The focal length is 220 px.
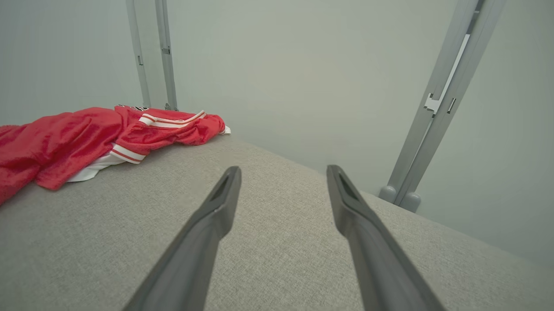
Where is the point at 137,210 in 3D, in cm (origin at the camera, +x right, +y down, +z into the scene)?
(-16.2, 6.5, 25.0)

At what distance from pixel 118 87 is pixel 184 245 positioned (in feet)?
3.149

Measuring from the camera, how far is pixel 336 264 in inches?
8.38

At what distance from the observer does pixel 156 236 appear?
0.730 ft

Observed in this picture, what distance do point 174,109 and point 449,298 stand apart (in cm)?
106.8

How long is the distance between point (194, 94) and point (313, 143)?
0.555 metres

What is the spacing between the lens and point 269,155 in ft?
1.382

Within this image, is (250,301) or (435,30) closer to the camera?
(250,301)

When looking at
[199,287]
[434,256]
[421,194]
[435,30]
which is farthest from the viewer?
[421,194]

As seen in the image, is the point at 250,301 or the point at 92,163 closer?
the point at 250,301

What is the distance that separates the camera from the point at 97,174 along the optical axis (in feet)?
0.997

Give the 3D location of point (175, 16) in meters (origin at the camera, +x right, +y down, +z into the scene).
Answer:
(-0.382, -0.527, 0.801)

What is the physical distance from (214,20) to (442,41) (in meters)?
0.654

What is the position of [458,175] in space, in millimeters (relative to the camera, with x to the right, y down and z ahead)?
(422, 46, 495)

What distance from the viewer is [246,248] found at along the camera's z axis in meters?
0.218

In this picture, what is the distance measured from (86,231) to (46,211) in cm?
7.3

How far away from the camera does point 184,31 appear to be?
31.67 inches

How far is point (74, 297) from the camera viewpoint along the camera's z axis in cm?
16.6

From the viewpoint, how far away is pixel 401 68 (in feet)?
1.577

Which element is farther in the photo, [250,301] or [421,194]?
[421,194]

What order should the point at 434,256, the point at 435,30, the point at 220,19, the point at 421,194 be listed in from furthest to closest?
1. the point at 220,19
2. the point at 421,194
3. the point at 435,30
4. the point at 434,256

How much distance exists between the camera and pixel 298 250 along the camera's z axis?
22.3cm

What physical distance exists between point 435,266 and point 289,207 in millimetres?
169
